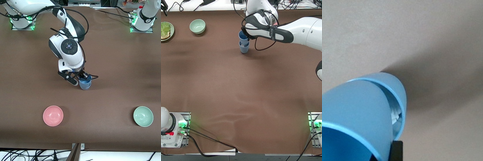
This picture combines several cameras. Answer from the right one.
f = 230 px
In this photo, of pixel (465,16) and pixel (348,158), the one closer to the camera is pixel (348,158).
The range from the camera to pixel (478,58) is 307mm.
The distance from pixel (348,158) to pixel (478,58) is 212mm.
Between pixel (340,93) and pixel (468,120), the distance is 227mm.
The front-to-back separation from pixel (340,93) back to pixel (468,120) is 173mm.
